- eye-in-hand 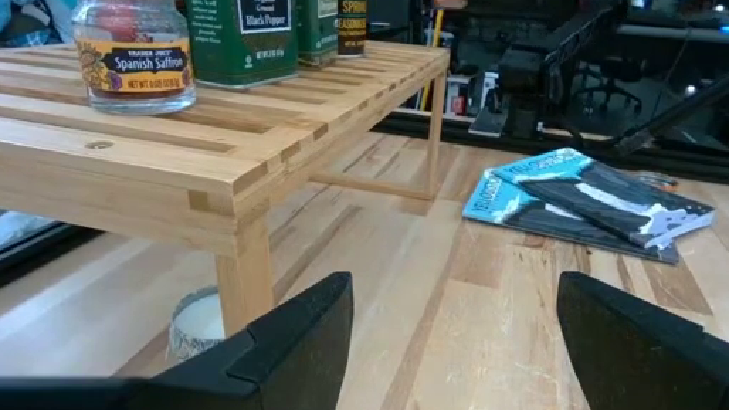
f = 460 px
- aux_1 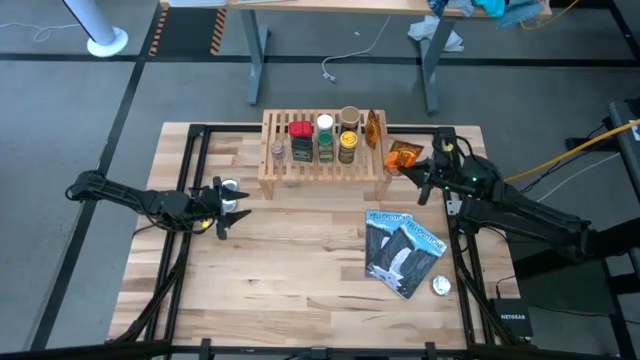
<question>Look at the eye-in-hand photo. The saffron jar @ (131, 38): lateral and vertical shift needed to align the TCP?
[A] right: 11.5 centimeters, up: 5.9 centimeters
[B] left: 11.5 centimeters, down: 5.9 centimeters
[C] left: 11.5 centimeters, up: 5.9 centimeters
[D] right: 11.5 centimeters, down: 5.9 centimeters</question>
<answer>[C] left: 11.5 centimeters, up: 5.9 centimeters</answer>
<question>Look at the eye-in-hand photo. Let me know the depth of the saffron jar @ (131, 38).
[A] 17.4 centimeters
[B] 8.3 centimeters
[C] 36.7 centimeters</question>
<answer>[A] 17.4 centimeters</answer>
